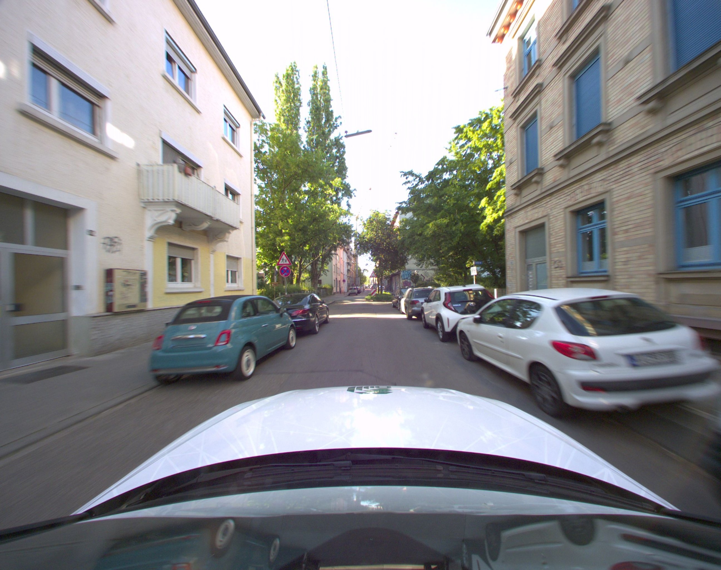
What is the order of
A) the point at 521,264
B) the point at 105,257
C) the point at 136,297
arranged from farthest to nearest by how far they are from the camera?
1. the point at 521,264
2. the point at 136,297
3. the point at 105,257

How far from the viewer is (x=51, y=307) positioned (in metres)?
6.08

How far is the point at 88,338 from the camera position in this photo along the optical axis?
6.01 m

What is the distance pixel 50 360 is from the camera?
5.53m

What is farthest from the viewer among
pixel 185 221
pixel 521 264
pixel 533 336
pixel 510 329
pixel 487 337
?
pixel 521 264

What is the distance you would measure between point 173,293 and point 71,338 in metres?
2.93

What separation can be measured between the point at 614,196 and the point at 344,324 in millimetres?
8821

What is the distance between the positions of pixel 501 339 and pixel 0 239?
882 centimetres

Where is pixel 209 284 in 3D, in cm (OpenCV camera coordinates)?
(-620, 3, 1069)

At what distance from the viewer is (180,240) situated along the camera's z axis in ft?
29.8

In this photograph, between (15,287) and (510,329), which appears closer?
(510,329)

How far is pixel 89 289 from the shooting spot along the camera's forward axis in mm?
6044

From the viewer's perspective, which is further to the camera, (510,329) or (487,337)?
(487,337)

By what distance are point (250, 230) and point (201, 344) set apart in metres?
11.4

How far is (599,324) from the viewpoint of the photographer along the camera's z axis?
301 cm

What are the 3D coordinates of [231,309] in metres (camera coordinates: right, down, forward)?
(-2.42, 0.46, 4.89)

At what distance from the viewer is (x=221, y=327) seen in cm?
439

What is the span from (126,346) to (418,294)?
10.1 meters

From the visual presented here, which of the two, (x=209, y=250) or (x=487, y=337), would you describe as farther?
(x=209, y=250)

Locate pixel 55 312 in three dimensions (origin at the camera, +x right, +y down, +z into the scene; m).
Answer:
(-7.01, 0.66, 6.10)

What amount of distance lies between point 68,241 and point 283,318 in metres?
4.97

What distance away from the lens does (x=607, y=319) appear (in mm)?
3042

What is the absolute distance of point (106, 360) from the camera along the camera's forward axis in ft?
19.3
